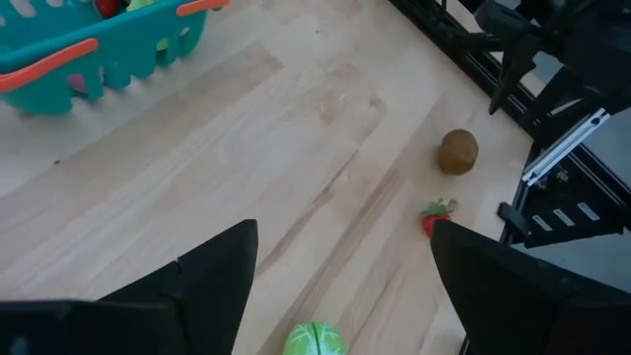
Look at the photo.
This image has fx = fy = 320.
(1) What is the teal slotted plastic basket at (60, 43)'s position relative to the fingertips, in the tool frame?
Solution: Left by 7.0 inches, up by 2.7 inches and forward by 5.0 inches.
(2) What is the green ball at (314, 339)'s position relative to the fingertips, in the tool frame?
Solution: Left by 0.5 inches, down by 6.1 inches and forward by 4.0 inches.
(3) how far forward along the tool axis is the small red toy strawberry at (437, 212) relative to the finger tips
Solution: Roughly 10.2 inches.
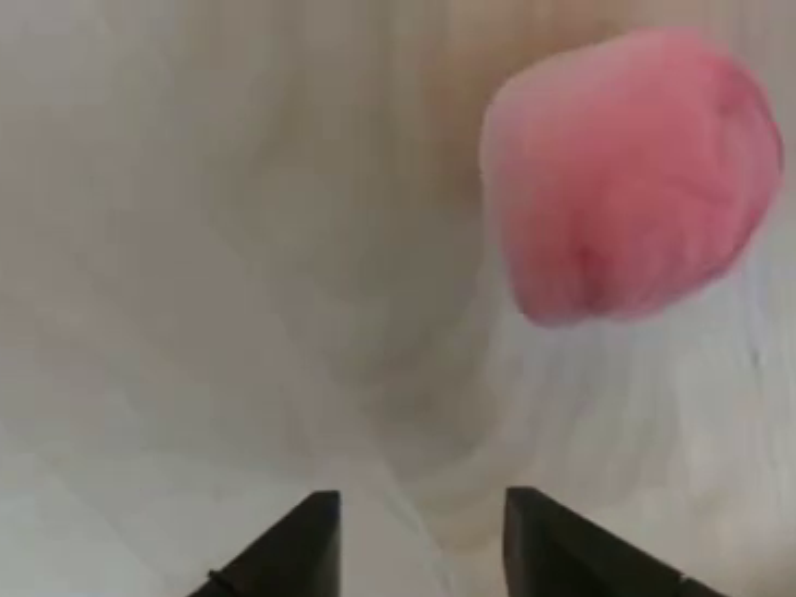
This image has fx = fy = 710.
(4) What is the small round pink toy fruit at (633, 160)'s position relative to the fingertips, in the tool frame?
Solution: Right by 0.7 inches, up by 2.1 inches and back by 1.0 inches.
